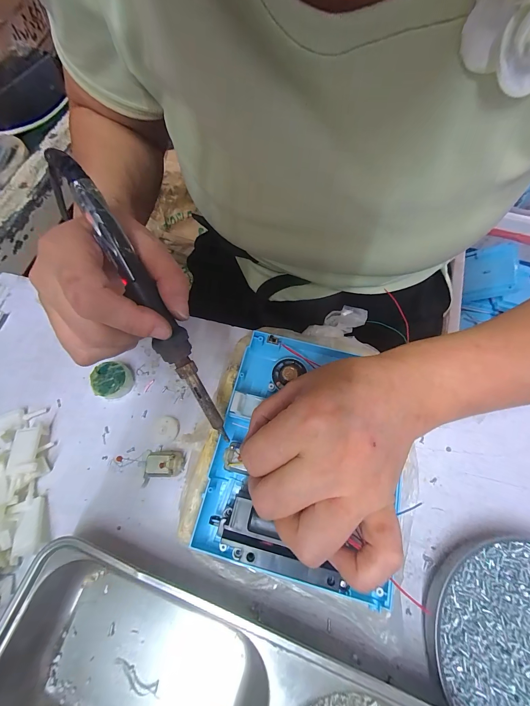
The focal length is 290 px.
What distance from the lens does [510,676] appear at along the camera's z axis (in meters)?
0.187

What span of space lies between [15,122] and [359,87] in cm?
50.4

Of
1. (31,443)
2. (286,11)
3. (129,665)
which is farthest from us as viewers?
(31,443)

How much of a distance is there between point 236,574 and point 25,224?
436 mm

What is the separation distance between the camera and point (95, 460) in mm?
248

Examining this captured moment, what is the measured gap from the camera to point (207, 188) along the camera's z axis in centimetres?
22.8

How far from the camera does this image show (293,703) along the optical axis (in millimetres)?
164

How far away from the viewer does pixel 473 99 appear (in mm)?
143

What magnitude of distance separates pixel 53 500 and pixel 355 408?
25.5 cm

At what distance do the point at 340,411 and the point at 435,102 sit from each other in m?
0.164

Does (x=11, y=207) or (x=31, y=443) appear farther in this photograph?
(x=11, y=207)

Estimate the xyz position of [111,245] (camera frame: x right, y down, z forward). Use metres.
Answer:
(-0.090, -0.063, 0.169)

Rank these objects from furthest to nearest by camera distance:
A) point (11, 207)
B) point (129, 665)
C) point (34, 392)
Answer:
point (11, 207)
point (34, 392)
point (129, 665)

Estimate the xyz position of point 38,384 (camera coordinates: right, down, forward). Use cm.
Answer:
(-21.6, 3.0, 27.4)

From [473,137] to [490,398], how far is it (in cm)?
14.9

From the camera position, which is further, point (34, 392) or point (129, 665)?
point (34, 392)

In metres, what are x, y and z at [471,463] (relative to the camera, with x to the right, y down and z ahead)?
(0.176, 0.094, 0.245)

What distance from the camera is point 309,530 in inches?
5.49

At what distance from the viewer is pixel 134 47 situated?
0.191m

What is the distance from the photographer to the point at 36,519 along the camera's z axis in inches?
8.77

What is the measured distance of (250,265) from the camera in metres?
0.362

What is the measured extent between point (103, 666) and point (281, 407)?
0.705 feet

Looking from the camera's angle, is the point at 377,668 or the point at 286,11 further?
the point at 377,668
